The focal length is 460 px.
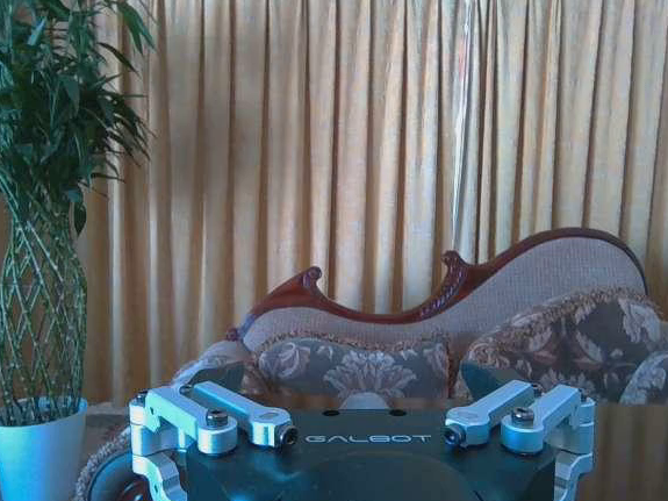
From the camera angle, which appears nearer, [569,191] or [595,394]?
[595,394]

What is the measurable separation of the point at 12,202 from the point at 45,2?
74.2cm

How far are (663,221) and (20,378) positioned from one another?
10.053 ft

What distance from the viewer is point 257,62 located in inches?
91.57

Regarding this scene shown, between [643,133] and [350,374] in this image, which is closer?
[350,374]

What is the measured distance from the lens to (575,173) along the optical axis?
2402 mm

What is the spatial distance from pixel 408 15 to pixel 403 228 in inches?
42.01

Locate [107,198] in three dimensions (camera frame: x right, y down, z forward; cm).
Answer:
(-116.5, -26.8, 234.1)

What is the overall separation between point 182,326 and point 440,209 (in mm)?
1477

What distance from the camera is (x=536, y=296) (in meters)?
1.758

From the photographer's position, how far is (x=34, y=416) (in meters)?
1.656

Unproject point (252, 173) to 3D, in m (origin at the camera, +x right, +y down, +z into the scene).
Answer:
(-0.418, -0.393, 2.360)

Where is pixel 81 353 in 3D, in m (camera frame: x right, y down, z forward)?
(-0.991, 0.407, 1.768)

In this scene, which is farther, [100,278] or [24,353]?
[100,278]

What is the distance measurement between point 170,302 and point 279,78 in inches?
50.47

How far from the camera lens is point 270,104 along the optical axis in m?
2.341

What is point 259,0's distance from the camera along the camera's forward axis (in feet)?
7.581

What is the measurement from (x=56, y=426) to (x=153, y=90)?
161.0 centimetres

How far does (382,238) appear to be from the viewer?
237.0cm

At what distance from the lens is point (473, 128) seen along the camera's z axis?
2.347 m

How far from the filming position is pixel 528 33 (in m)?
2.367
